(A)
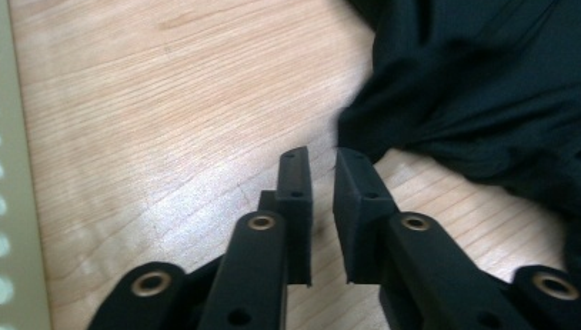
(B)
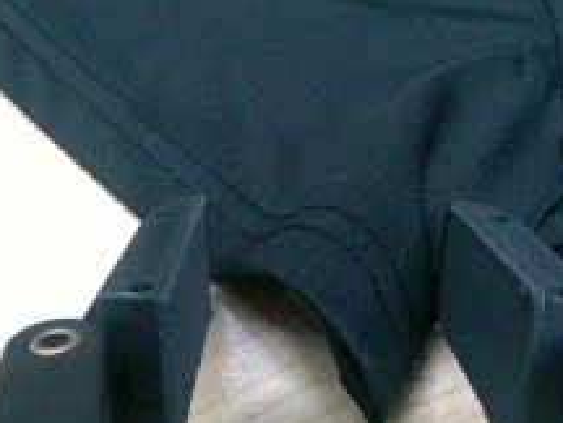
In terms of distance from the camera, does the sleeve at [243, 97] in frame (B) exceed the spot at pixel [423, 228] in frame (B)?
yes
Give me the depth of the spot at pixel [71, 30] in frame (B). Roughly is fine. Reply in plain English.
That's 139 mm.
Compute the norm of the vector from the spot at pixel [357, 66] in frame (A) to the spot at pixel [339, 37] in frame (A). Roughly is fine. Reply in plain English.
About 20 mm apart.
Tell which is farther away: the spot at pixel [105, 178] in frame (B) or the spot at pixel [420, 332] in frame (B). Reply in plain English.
It would be the spot at pixel [105, 178] in frame (B).
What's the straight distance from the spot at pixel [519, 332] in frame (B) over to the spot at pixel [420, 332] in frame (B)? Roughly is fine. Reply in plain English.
Best guess: 23 mm.
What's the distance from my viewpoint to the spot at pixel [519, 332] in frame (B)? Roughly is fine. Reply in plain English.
Maybe 74 mm.
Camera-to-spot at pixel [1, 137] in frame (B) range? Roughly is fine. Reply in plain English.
125 mm or so.
